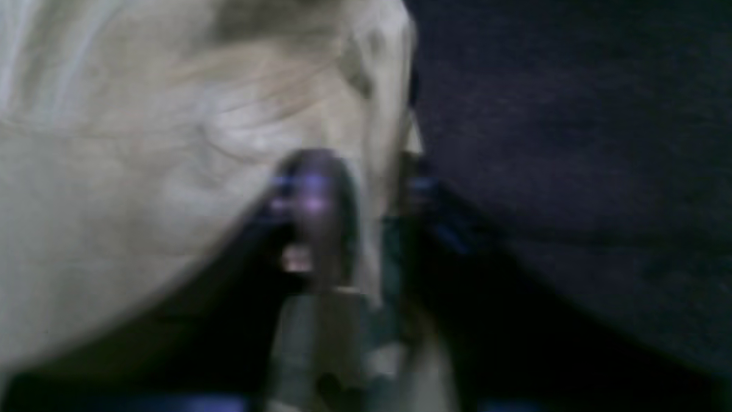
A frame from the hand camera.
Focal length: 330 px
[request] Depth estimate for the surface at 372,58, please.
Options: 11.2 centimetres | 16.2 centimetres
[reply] 11.2 centimetres
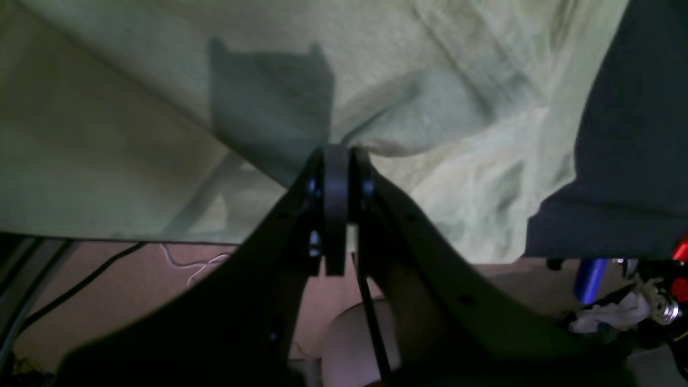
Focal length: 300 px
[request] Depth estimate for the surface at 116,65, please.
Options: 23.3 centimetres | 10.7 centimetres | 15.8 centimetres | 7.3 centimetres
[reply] 10.7 centimetres
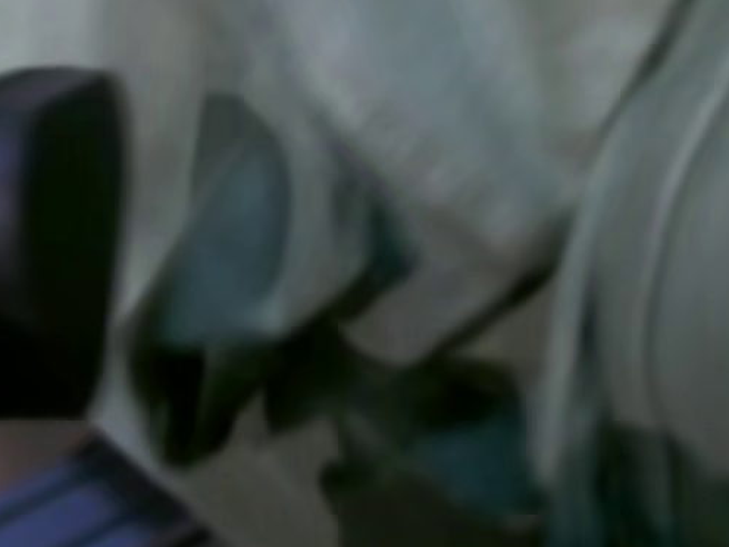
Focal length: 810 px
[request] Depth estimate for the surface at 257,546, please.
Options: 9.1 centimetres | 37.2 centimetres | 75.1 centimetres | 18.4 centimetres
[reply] 18.4 centimetres
